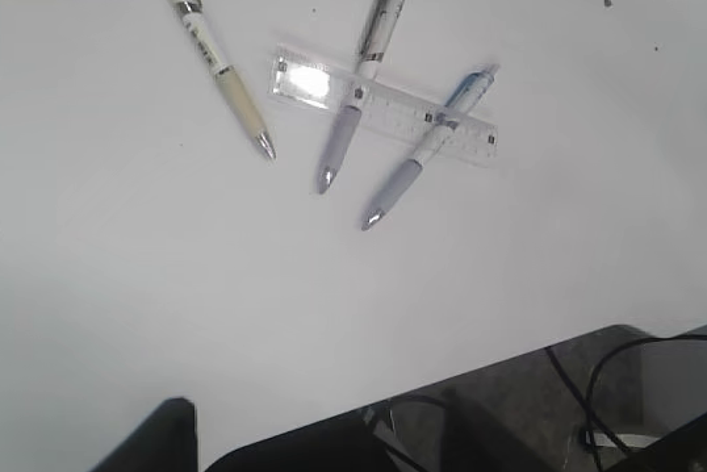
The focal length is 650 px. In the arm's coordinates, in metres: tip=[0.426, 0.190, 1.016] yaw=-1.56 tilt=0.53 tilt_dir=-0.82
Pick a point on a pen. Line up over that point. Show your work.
Pen: pixel (193, 19)
Going straight down, the gripper lands at: (133, 320)
Offset right in the image ≈ 0.032 m
Offset up in the image ≈ 0.163 m
Image right, in the arm's axes = (cos(yaw), sin(yaw)) = (cos(-1.56), sin(-1.56)) = (0.011, -1.000)
Image up, in the arm's axes = (-sin(yaw), cos(yaw)) = (1.000, 0.011)
Move = offset right · image right + offset up · image up = 0.032 · (0.011, -1.000) + 0.163 · (1.000, 0.011) = (0.163, -0.030) m
Goal = tip + move = (0.426, 0.190) + (0.163, -0.030) = (0.589, 0.160) m
Length of the move = √(0.163² + (-0.030)²) = 0.166 m
Lined up to begin with (within 0.02 m)? 0.166 ≥ 0.02, so no
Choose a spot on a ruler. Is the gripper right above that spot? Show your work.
Ruler: pixel (306, 83)
Going straight down, the gripper lands at: (133, 320)
Offset right in the image ≈ 0.101 m
Offset up in the image ≈ 0.138 m
Image right, in the arm's axes = (cos(yaw), sin(yaw)) = (cos(-1.56), sin(-1.56)) = (0.011, -1.000)
Image up, in the arm's axes = (-sin(yaw), cos(yaw)) = (1.000, 0.011)
Move = offset right · image right + offset up · image up = 0.101 · (0.011, -1.000) + 0.138 · (1.000, 0.011) = (0.139, -0.099) m
Goal = tip + move = (0.426, 0.190) + (0.139, -0.099) = (0.565, 0.091) m
Length of the move = √(0.139² + (-0.099)²) = 0.171 m
Lined up (within 0.02 m)? 0.171 ≥ 0.02, so no
